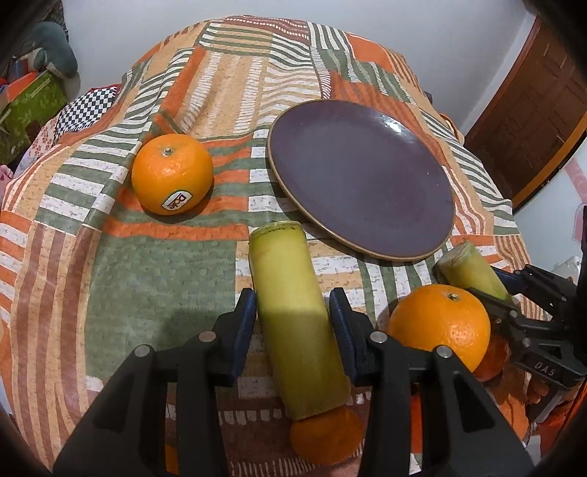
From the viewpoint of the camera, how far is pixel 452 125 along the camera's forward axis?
0.402 m

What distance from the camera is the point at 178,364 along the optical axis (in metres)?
0.059

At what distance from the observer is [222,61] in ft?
0.792

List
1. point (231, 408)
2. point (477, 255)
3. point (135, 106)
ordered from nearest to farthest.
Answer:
point (231, 408) < point (477, 255) < point (135, 106)

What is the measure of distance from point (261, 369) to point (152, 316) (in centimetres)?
7.0

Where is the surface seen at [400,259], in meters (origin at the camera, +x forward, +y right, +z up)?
(0.150, 0.077, -0.016)

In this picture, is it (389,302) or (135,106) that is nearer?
(389,302)

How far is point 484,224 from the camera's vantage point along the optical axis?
20.2 centimetres

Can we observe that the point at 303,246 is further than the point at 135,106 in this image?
No

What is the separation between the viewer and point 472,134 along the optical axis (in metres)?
1.441

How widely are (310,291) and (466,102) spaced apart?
2.260 meters

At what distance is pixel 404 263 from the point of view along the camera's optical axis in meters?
0.160

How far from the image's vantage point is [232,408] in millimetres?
91

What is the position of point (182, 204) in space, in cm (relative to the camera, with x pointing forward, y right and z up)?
(13.5, -7.4, 2.1)

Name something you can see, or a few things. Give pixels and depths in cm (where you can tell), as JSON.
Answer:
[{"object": "smooth yellow-green corn cob", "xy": [294, 308], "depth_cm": 10.7}, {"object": "stickered orange", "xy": [172, 173], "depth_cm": 12.5}, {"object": "empty purple plate", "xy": [361, 176], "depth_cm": 19.1}, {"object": "wooden door", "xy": [532, 110]}]

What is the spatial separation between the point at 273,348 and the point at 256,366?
19 millimetres

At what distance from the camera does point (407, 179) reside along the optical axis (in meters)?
0.205

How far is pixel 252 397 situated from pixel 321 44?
1.800 feet
